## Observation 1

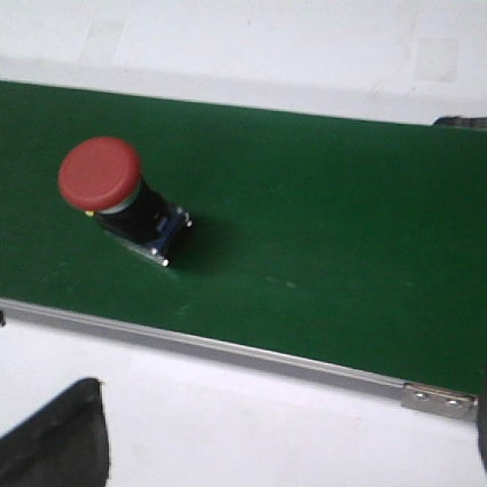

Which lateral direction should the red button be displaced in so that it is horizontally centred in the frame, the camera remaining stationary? Right.
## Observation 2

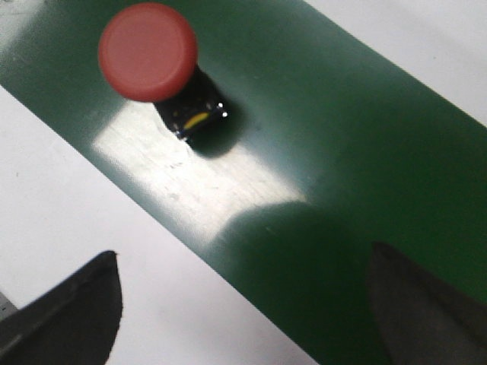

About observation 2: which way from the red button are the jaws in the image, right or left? Right.
